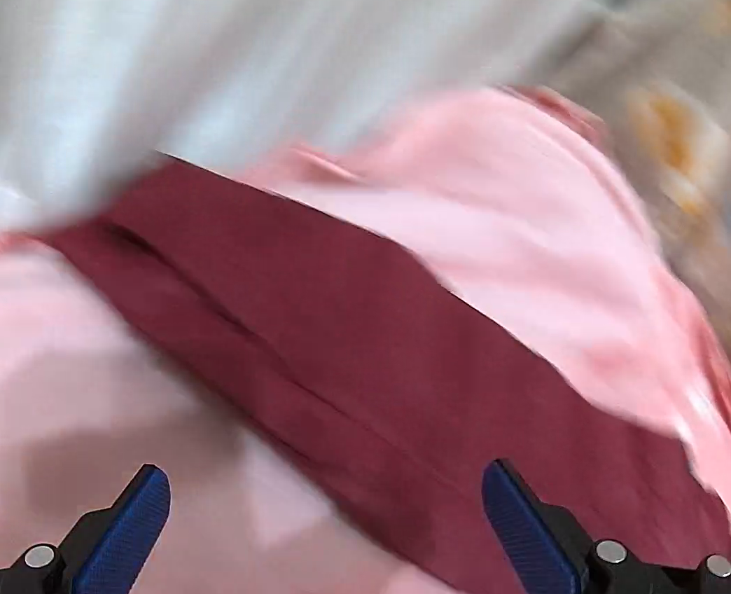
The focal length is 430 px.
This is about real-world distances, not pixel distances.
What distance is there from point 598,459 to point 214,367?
23.2cm

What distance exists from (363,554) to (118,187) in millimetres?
216

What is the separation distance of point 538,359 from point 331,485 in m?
0.174

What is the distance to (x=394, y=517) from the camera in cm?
15.0

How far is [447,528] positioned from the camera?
158 mm

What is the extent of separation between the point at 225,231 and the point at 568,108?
431mm

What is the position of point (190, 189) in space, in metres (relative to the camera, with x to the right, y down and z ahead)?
(-0.086, -0.056, 0.200)

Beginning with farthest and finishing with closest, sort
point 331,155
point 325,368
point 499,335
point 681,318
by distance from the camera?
point 681,318 → point 331,155 → point 499,335 → point 325,368

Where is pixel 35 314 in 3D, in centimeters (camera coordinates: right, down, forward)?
(-12.8, 0.3, 13.3)

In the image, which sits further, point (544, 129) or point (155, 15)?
point (544, 129)

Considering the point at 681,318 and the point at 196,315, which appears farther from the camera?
the point at 681,318

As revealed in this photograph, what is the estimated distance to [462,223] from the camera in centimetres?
28.1

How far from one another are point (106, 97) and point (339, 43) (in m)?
0.139

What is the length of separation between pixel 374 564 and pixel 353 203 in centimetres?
19.6

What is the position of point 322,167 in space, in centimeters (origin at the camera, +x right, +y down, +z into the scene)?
(-2.8, -8.9, 28.4)

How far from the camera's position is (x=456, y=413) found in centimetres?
19.7

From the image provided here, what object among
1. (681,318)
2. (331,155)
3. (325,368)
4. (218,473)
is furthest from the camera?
(681,318)

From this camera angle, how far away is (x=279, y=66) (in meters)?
0.219

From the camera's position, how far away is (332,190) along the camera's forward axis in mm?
262

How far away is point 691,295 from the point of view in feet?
1.466

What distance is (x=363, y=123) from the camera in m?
0.299

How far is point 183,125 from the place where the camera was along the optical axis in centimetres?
20.9
